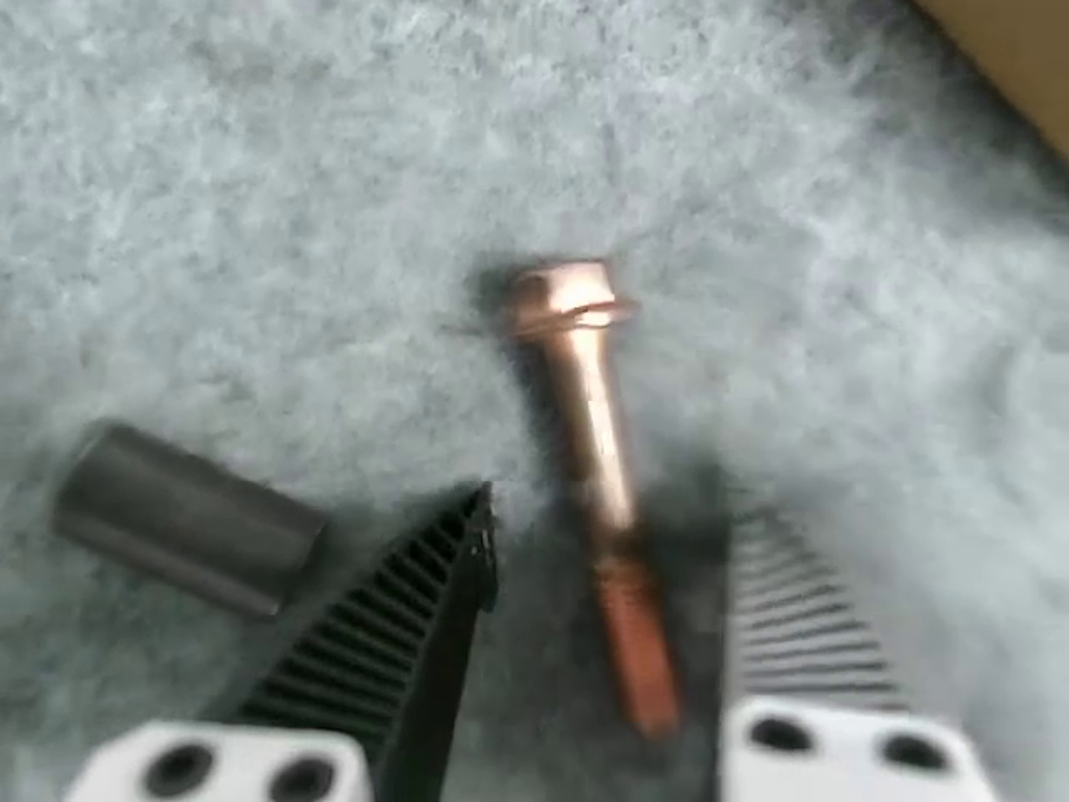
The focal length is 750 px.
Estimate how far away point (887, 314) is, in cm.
11.9
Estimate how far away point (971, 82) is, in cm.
11.8
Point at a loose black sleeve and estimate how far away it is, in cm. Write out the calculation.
Location: (186, 520)
Opposite edges: (73, 470), (302, 572)
Apparent size = sqrt((302 - 73)^2 + (572 - 470)^2) = 251 px
Actual size: about 3.5 cm
Depth = focal length * actual size / apparent size = 750 * 3.5 / 251 = 10.5 cm
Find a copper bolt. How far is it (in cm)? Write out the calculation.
Location: (588, 453)
Opposite edges: (554, 266), (669, 728)
Apparent size = sqrt((669 - 554)^2 + (728 - 266)^2) = 476 px
Actual size: about 7.3 cm
Depth = focal length * actual size / apparent size = 750 * 7.3 / 476 = 11.5 cm
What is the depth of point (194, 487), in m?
0.106
